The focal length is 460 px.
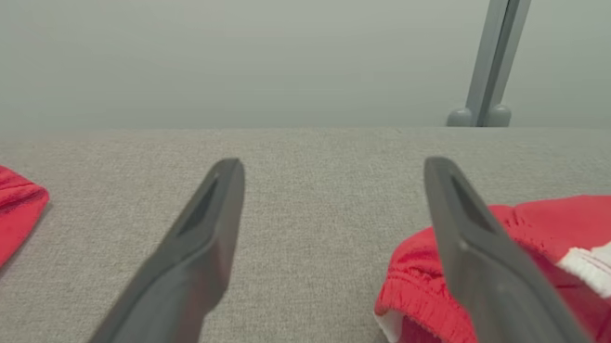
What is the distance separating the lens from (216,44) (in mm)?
656

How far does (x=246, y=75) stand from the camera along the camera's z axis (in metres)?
0.69

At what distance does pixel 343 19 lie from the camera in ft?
2.10

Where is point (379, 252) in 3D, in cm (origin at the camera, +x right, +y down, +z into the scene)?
(4.6, 4.9, 27.9)

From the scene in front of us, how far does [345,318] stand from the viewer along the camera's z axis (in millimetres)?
241

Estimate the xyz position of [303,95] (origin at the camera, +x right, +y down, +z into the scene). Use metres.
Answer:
(-0.001, -0.119, 0.706)

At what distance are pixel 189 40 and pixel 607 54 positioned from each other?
656 millimetres

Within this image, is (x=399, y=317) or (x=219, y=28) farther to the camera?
(x=219, y=28)

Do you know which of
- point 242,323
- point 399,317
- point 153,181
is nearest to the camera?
point 399,317

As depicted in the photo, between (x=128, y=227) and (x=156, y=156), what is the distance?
0.09m

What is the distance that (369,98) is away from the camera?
71.4 cm

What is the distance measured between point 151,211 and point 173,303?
25.7 cm

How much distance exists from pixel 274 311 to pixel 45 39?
584mm

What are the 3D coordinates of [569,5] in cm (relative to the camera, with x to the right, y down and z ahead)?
(40.2, -25.3, 64.0)

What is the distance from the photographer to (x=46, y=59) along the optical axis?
0.66 metres

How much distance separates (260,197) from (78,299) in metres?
0.12

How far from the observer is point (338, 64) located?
0.68 m

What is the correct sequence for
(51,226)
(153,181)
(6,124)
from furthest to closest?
(6,124) → (153,181) → (51,226)

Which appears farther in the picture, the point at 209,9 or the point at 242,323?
the point at 209,9

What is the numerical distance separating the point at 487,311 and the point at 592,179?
0.34 meters

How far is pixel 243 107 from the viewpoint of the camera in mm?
716

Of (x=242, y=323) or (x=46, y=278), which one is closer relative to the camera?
(x=242, y=323)

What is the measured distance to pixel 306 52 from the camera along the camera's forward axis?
66.6cm
